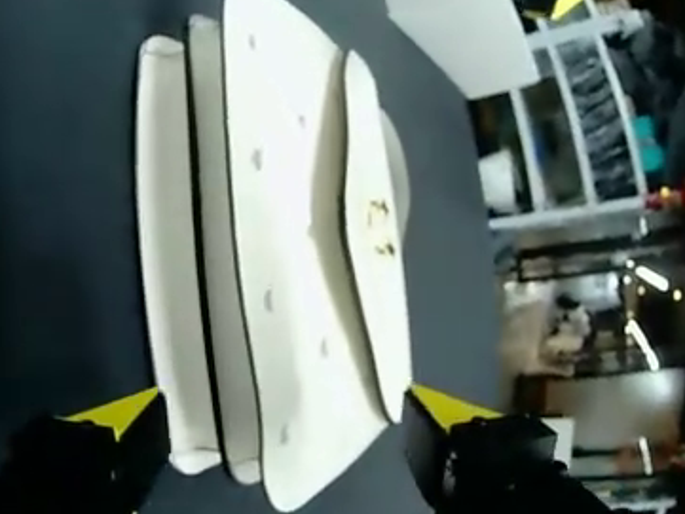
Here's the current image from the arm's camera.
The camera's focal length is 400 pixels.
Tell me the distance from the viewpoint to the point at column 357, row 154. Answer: It's about 18.0 cm away.
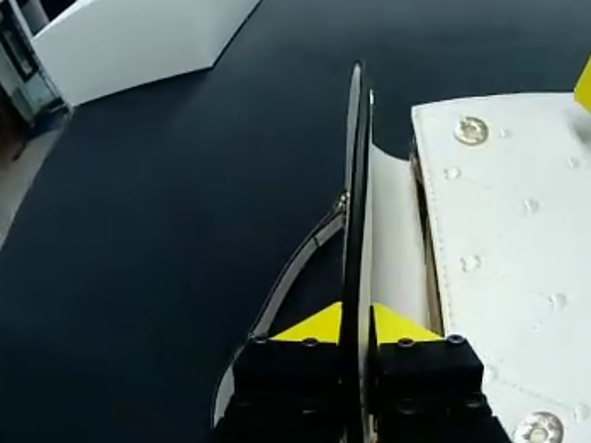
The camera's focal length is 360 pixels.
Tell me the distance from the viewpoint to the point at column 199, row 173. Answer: It's about 30.7 cm away.
